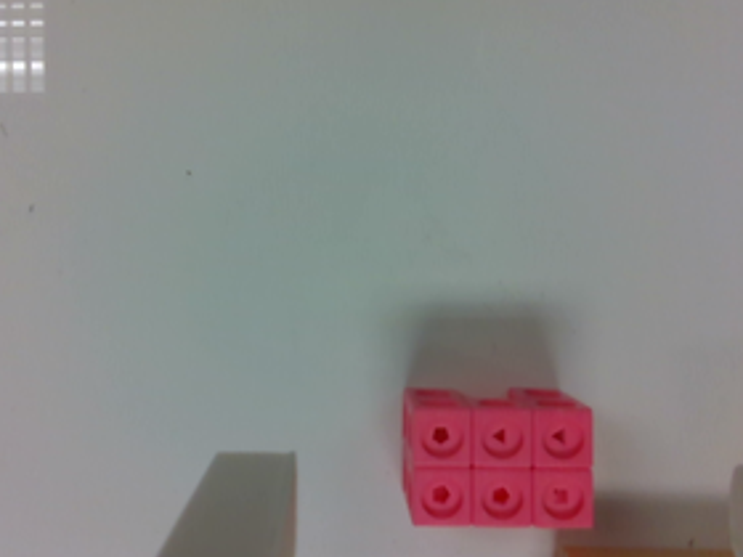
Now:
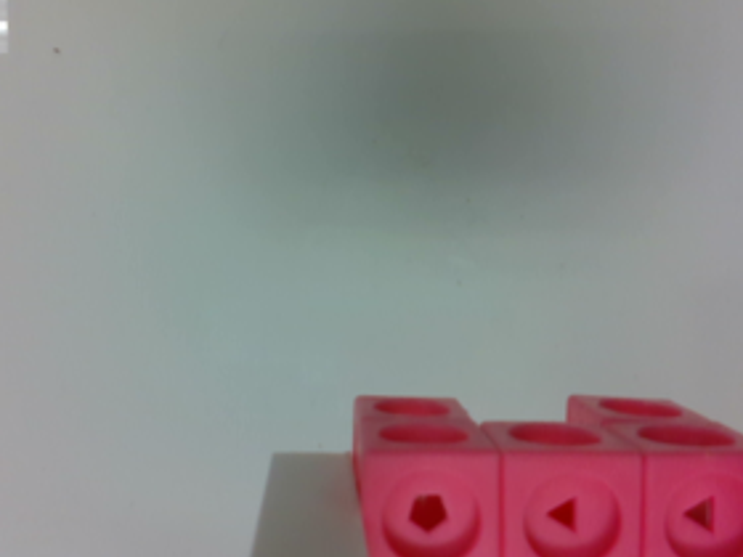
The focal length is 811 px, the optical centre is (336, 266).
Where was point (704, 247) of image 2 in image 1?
[681, 319]
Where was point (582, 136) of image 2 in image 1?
[585, 235]
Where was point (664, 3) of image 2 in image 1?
[647, 134]
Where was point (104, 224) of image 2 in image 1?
[220, 303]
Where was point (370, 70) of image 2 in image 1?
[422, 185]
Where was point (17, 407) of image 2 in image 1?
[153, 444]
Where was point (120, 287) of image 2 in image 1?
[232, 352]
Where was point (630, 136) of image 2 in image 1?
[622, 234]
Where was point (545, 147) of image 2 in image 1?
[557, 243]
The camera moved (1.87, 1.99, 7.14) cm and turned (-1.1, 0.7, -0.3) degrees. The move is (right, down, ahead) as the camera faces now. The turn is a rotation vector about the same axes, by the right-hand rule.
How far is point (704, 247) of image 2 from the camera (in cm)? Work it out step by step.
In image 1: (681, 319)
Lens distortion: small
Corrected for the turn = (681, 319) rotated by (1.1, -0.7, 0.3) degrees = (669, 305)
Shift in y = 305 - 247 = 58 px
Pixels from centre = 305 - 266 = 39 px
Depth = (focal length * move down - pixels from centre * move ahead) / shift = (811 * 1.99 - 39 * 7.14) / 58 = (1613.89 - 278.46) / 58 = 1335.43 / 58 = 23.0 cm
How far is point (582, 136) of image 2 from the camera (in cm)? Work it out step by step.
In image 1: (585, 235)
Lens distortion: small
Corrected for the turn = (585, 235) rotated by (1.1, -0.7, 0.3) degrees = (575, 221)
Shift in y = 221 - 136 = 85 px
Pixels from centre = 221 - 266 = -45 px
Depth = (focal length * move down - pixels from centre * move ahead) / shift = (811 * 1.99 - (-45) * 7.14) / 85 = (1613.89 - (-321.3)) / 85 = 1935.19 / 85 = 22.8 cm
